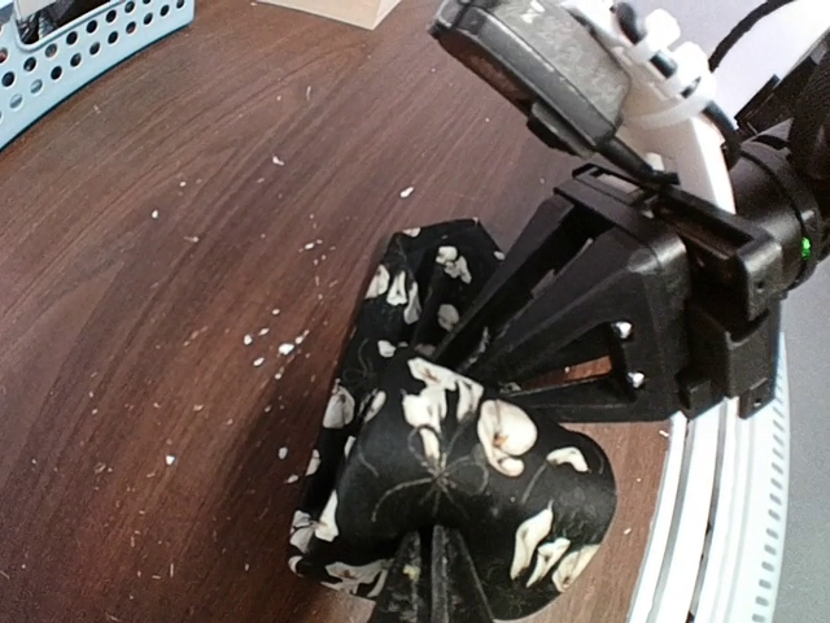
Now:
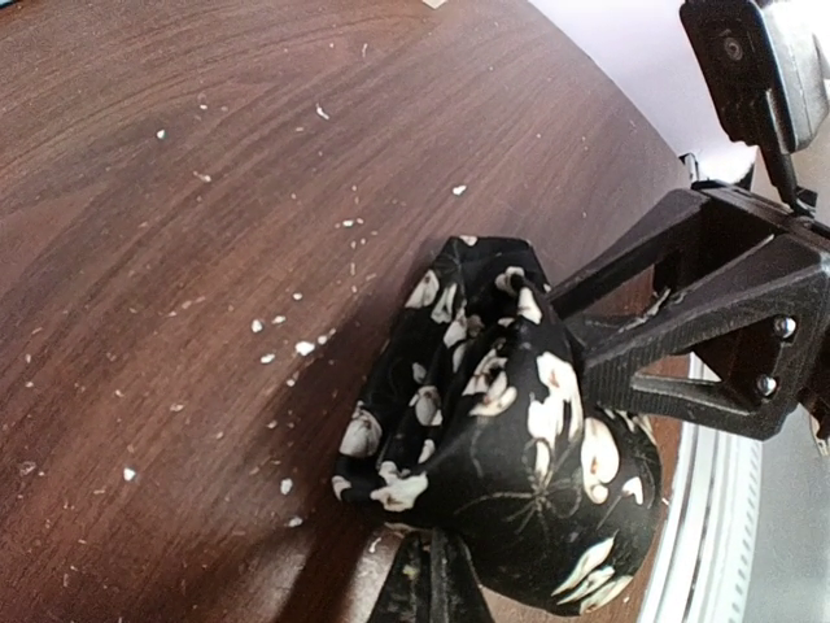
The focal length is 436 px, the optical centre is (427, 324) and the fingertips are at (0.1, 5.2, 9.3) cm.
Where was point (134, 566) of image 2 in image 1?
[179, 524]
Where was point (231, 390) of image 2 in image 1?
[235, 389]
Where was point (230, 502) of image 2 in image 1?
[242, 469]
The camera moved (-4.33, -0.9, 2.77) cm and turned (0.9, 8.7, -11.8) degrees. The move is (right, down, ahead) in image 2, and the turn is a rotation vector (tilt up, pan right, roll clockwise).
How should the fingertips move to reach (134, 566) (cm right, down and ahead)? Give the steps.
Same point in image 1: (179, 524)
Lens distortion: large, but it has little effect on this depth
Without the rotation = (179, 524) rotated by (-0.9, -8.7, 11.8) degrees = (37, 487)
Shift in x = 37 − 134 = -97 px
Pixels from centre = 37 − 427 = -390 px
Depth = (focal length × move right − pixels from centre × move ahead) / shift = (436 × (-4.33) − (-390) × 2.77) / (-97) = (-1887.88 − (-1080.3)) / (-97) = -807.58 / (-97) = 8.3 cm
Right of the camera ≈ -7.6 cm
Down from the camera ≈ 6.3 cm
Offset = (right, down, depth) − fingertips = (-7.6, 6.3, 8.3) − (0.1, 5.2, 9.3) = (-7.7, 1.1, -1.0) cm
Between the fingers? no
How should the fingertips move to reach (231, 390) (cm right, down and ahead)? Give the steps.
Same point in image 1: (235, 389)
Lens distortion: too large to triangulate
Estimated depth ≈ 10.8 cm
Right of the camera ≈ -5.2 cm
Down from the camera ≈ 1.8 cm
Offset = (right, down, depth) − fingertips = (-5.2, 1.8, 10.8) − (0.1, 5.2, 9.3) = (-5.3, -3.4, 1.5) cm
Between the fingers? no
